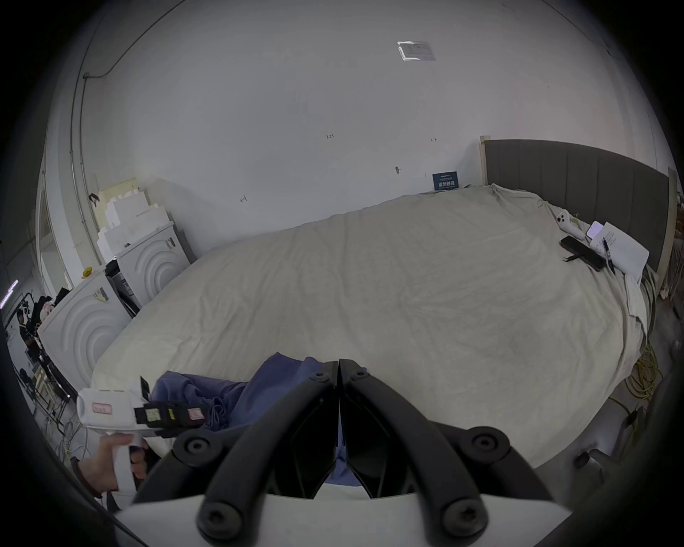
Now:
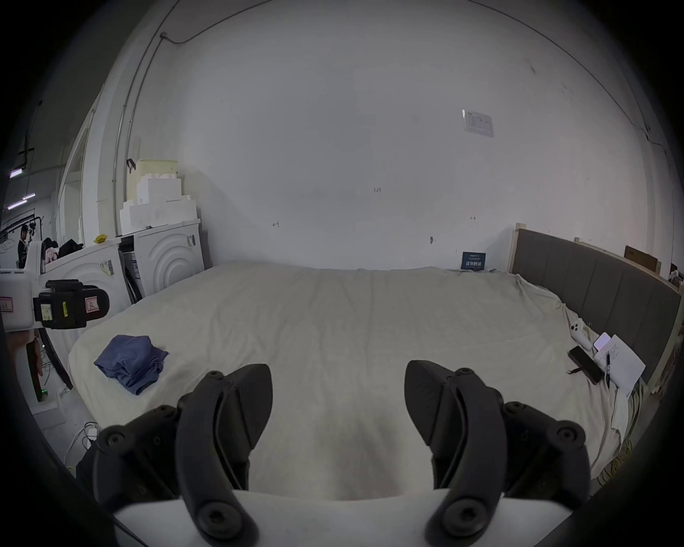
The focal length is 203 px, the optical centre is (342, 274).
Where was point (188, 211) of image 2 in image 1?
[159, 218]
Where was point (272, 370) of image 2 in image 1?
[257, 317]
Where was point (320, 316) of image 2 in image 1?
[298, 260]
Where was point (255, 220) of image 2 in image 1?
[224, 202]
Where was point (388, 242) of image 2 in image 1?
[354, 183]
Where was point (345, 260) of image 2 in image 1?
[318, 212]
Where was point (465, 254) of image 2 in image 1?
[435, 176]
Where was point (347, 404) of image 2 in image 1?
[329, 324]
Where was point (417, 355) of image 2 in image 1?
[395, 268]
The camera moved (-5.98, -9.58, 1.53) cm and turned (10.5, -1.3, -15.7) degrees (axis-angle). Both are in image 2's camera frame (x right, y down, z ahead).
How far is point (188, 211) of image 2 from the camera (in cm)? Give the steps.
Match in image 1: (159, 218)
Lens distortion: too large to triangulate
Depth ≈ 113.7 cm
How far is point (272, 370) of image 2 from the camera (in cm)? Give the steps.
Match in image 1: (257, 317)
Lens distortion: too large to triangulate
Depth ≈ 41.5 cm
